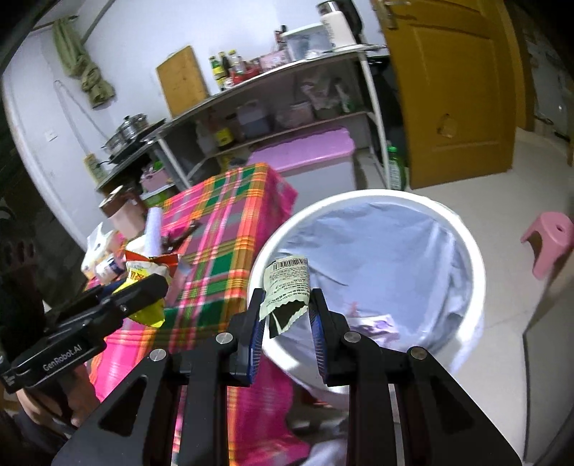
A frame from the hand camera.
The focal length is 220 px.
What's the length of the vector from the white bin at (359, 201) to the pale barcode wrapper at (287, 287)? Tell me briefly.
0.216 meters or so.
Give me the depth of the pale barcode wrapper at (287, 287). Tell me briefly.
0.108 meters, roughly.
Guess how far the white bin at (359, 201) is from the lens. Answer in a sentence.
I'd say 0.285 meters.
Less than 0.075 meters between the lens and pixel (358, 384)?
Yes
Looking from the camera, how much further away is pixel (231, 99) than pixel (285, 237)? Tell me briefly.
About 0.783 meters further away.
